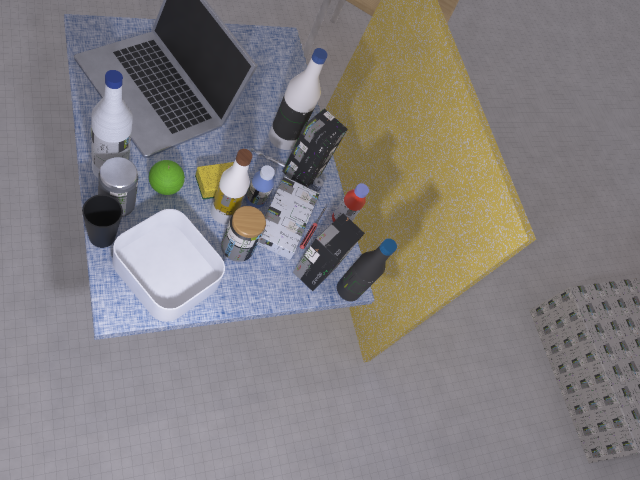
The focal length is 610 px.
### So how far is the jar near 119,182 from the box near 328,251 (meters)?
0.43

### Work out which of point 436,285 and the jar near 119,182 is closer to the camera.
jar near 119,182

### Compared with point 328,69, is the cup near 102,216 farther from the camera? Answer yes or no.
No.

